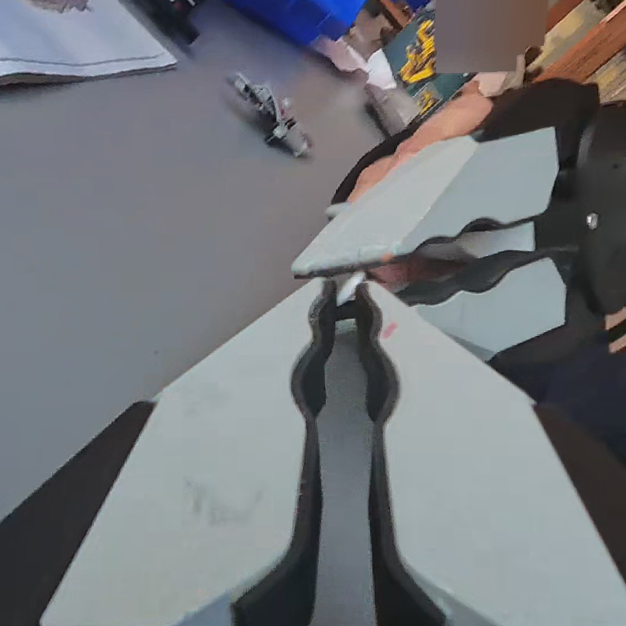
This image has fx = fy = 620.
Q1. From this vantage point, how far off is the small grey sub-assembly seen at (x=274, y=115)? (in inches) Use a full sentence.
A1. The camera sees the small grey sub-assembly seen at (x=274, y=115) at a depth of 16.8 inches.

Q2. Distance of the small grey sub-assembly seen at (x=274, y=115) relative to pixel (x=371, y=406)? (in inches) Use a full sentence.
A2. The estimated distance from the small grey sub-assembly seen at (x=274, y=115) to pixel (x=371, y=406) is 13.7 inches.

Q3. Which is closest to the camera between pixel (x=150, y=158) and pixel (x=316, y=95)? Use a full sentence.
A3. Checking pixel (x=150, y=158) against pixel (x=316, y=95), the one with less depth is pixel (x=150, y=158).

Q4. How much extra depth does pixel (x=157, y=320) have over pixel (x=371, y=406)? (in inches) Use a full sentence.
A4. Pixel (x=157, y=320) is farther from the camera than pixel (x=371, y=406) by 4.7 inches.

Q5. Pixel (x=66, y=430) or pixel (x=264, y=65), which one's closer? Use a full sentence.
A5. In this photo, of pixel (x=264, y=65) and pixel (x=66, y=430), the one closer to the camera is pixel (x=66, y=430).

